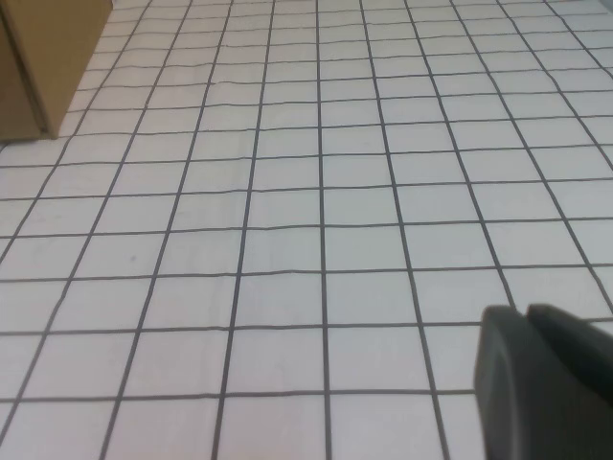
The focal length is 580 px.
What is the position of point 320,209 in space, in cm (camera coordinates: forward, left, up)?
(37.7, -1.4, 1.8)

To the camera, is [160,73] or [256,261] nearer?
[256,261]

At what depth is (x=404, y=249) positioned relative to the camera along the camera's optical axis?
0.344 meters

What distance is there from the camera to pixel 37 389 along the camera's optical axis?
0.283 m

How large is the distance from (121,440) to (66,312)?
0.091 metres

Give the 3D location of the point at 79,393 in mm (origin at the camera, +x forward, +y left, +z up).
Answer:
(280, 105, -75)

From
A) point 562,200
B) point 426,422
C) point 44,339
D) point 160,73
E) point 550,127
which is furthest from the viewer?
point 160,73

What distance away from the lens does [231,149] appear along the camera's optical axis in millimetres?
437

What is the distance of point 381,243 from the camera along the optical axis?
0.349 m

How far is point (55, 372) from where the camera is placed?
29.0cm

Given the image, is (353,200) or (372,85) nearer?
(353,200)

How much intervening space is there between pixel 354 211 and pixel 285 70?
0.215m

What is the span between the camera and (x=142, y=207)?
15.28 inches

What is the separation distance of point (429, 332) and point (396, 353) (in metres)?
0.023

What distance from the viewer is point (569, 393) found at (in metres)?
0.073

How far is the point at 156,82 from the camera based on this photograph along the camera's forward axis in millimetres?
525

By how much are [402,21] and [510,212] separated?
32.0 cm

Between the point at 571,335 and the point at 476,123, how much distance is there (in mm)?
380

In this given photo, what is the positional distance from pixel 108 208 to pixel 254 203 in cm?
9.8

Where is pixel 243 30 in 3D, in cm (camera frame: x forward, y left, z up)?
(60.9, 5.8, 21.6)

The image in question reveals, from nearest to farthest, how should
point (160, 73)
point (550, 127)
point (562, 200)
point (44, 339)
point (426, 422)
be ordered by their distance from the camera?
1. point (426, 422)
2. point (44, 339)
3. point (562, 200)
4. point (550, 127)
5. point (160, 73)

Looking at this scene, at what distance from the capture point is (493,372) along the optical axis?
0.348 ft
